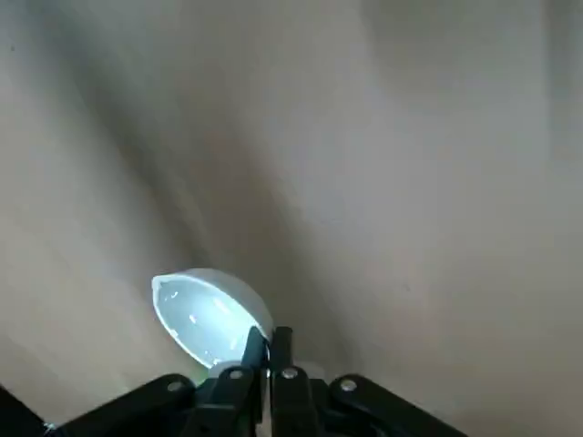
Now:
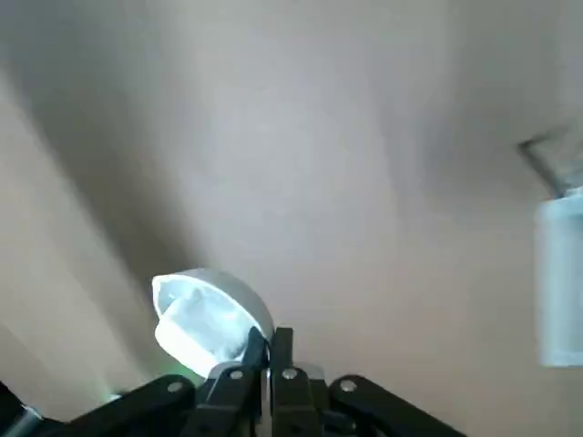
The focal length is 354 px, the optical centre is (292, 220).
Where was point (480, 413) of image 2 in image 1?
out of view
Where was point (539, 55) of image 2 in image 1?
out of view
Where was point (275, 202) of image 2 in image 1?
[378, 132]
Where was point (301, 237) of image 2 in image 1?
[414, 180]
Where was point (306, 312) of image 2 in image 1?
[413, 291]
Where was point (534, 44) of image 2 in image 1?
out of view
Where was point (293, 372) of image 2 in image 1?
on the gripper
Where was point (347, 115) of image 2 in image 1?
out of view
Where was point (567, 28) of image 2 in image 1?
out of view
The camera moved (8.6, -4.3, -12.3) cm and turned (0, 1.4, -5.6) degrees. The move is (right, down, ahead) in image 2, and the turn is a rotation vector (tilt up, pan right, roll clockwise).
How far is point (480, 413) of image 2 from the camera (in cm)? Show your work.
Match in image 1: out of view, so can't triangulate
Depth ≈ 47.3 cm
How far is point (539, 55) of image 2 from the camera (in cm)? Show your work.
Match in image 1: out of view, so can't triangulate
Depth ≈ 25.3 cm
